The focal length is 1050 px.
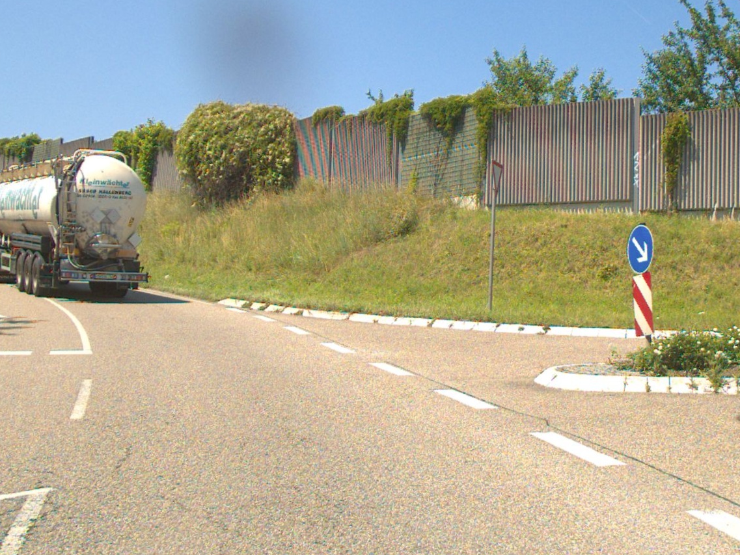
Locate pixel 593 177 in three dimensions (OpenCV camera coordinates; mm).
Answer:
(6638, -2840, 30804)

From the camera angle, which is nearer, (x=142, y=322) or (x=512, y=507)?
(x=512, y=507)

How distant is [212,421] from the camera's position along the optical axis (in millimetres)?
9766

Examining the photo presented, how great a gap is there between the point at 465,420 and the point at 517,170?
76.2 feet

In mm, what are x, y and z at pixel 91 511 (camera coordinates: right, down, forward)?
(-1674, 1341, 6485)

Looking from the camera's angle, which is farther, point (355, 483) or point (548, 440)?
point (548, 440)

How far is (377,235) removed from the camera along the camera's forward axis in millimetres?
32485

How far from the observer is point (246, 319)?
70.8ft

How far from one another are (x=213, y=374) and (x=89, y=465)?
5344mm

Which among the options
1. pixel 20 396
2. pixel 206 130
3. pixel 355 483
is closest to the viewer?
pixel 355 483

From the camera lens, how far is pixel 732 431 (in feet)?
29.6

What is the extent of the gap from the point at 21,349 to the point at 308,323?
632 centimetres

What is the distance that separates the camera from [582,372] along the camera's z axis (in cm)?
1228

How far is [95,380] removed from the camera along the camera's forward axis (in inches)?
497

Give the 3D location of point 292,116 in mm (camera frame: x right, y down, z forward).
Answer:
(-3259, -6511, 44770)

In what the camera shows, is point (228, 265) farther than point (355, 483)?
Yes

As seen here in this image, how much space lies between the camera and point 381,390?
11865 mm

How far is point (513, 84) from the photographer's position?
3948cm

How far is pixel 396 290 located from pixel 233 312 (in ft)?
18.5

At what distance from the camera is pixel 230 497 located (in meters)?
6.94

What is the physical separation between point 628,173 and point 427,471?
2406cm

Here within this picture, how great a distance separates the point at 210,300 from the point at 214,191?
1764 centimetres

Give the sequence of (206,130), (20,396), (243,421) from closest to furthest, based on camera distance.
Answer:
(243,421) < (20,396) < (206,130)
